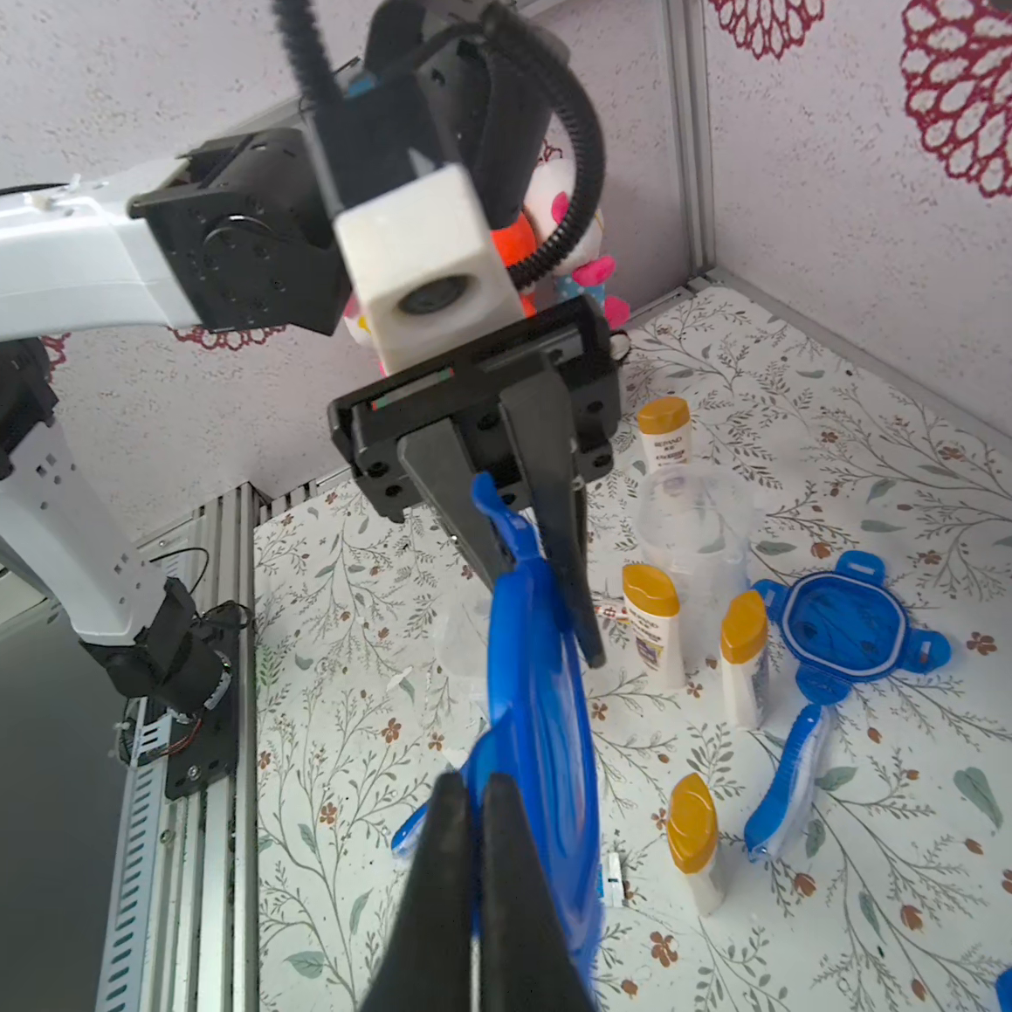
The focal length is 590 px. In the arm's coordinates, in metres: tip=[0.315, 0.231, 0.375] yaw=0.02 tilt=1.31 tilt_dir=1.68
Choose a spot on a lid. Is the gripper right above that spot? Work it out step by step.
Lid: pixel (695, 835)
Going straight down, the gripper lands at: (479, 811)
Gap right in the picture ≈ 0.033 m
Gap up in the picture ≈ 0.068 m (measured parallel to the ground, though from here the point appears below the landing spot)
Picture right, in the arm's axes = (cos(yaw), sin(yaw)) = (cos(0.02), sin(0.02)) = (1.000, 0.020)
Picture up, in the arm's axes = (-sin(yaw), cos(yaw)) = (-0.020, 1.000)
Move = gap right · picture right + gap up · picture up = 0.033 · (1.000, 0.020) + 0.068 · (-0.020, 1.000) = (0.032, 0.069) m
New position = tip + move = (0.315, 0.231) + (0.032, 0.069) = (0.347, 0.300) m
Distance to move = √(0.032² + 0.069²) = 0.076 m
Lined up (within 0.02 m)? 0.076 ≥ 0.02, so no
